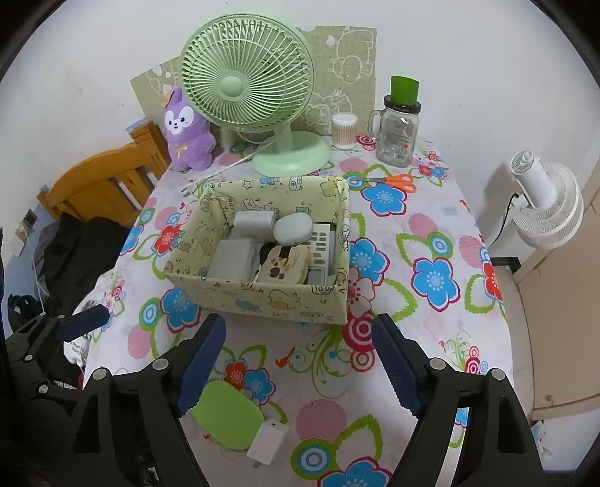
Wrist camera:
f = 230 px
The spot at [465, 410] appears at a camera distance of 181 millimeters.
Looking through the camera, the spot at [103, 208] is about 700 millimeters away.
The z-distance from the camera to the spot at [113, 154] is 491 millimeters.
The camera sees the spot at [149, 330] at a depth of 293 millimeters.
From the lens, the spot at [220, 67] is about 220 millimeters away.
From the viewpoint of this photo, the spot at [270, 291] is 201 millimeters away.
